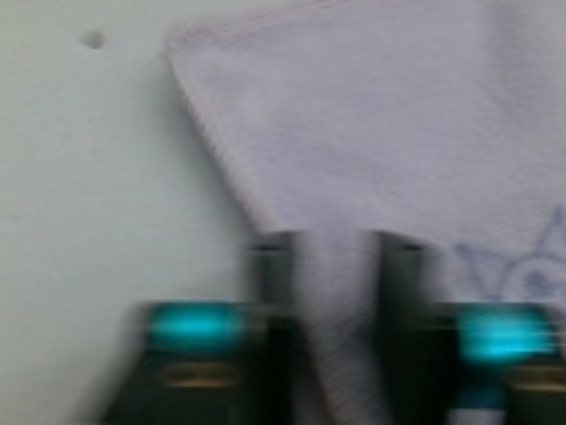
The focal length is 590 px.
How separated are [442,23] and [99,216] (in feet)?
0.341

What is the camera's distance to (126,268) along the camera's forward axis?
116mm

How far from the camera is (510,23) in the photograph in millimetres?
166

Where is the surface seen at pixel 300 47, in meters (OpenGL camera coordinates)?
(0.004, 0.040, -0.148)

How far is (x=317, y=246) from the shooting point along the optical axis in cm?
10.5

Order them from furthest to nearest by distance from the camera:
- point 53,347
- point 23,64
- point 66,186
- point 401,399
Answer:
point 23,64 > point 66,186 > point 53,347 > point 401,399

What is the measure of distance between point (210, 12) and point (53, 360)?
0.104 m

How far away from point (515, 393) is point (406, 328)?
0.052 feet

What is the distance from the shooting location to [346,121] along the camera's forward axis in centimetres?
13.2

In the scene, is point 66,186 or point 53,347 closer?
point 53,347

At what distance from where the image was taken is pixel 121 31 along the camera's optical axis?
0.516ft

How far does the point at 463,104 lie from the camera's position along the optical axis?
0.140 meters

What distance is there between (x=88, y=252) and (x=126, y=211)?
12mm

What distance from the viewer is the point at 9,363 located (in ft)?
0.338

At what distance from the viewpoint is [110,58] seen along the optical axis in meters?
0.151

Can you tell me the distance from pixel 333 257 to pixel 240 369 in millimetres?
36

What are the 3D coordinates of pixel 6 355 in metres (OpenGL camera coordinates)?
(-0.050, -0.026, -0.104)

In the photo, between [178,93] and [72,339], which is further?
[178,93]

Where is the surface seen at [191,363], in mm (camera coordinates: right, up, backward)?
(-11, -18, -70)

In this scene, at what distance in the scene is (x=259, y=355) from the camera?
0.075 meters

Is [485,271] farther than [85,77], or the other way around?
[85,77]

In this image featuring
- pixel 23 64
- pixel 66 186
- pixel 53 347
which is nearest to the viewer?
pixel 53 347
